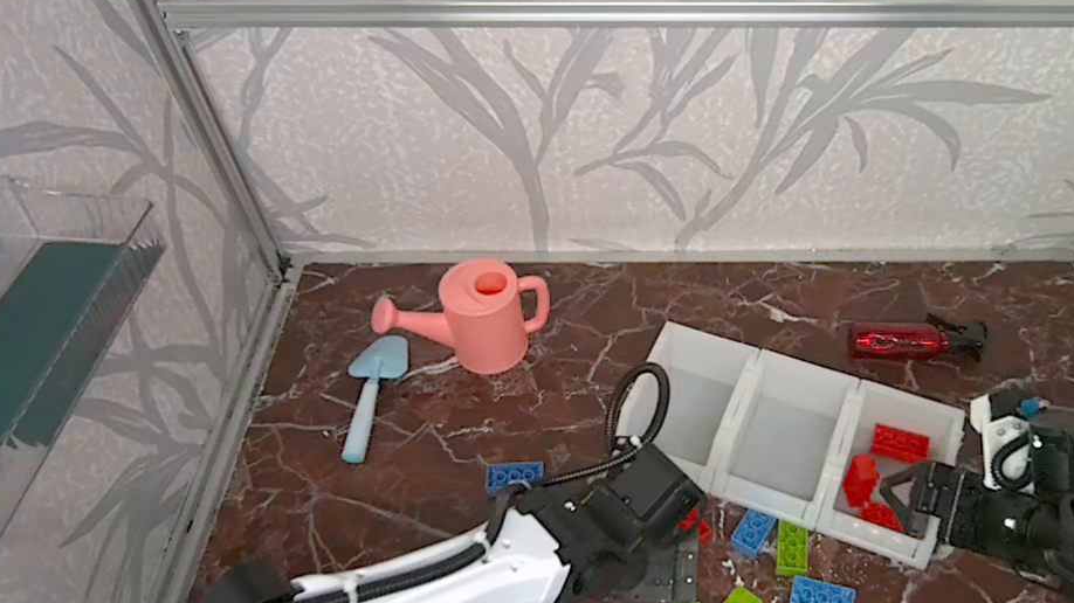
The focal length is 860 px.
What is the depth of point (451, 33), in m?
1.006
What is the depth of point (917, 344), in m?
1.083
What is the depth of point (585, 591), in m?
0.612
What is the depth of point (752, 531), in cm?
94.3
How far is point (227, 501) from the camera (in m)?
0.989
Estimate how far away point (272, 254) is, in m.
1.234
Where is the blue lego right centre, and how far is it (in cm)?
(807, 596), 89.8 cm
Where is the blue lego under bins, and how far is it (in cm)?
(750, 533), 94.2 cm
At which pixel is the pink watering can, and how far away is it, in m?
(489, 313), 1.026 m
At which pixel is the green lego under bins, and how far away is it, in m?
(792, 536), 0.939 m
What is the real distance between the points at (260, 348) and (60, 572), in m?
0.394
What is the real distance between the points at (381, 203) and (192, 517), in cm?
46.9
